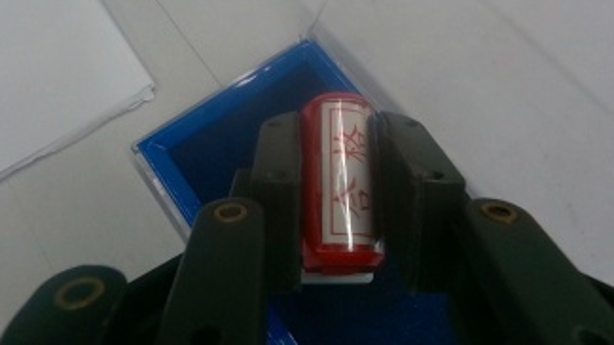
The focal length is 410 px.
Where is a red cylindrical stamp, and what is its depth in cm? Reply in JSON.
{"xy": [343, 253], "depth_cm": 8.5}
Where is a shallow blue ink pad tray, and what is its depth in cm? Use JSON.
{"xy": [372, 317], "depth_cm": 13.5}
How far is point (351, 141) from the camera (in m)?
0.094
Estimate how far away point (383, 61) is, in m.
0.191
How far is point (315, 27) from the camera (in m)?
0.197
